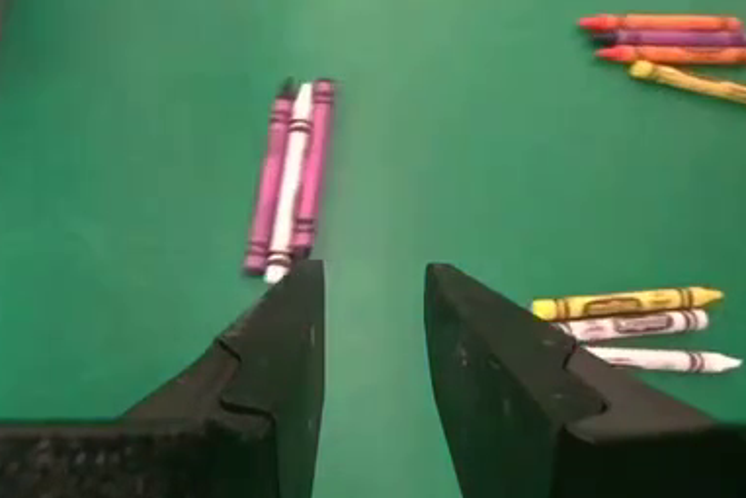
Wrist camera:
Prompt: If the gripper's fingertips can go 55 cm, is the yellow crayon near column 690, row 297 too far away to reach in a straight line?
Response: no

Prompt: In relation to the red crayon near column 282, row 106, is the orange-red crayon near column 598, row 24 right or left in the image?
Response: right

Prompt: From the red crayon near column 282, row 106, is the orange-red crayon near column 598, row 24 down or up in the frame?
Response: up

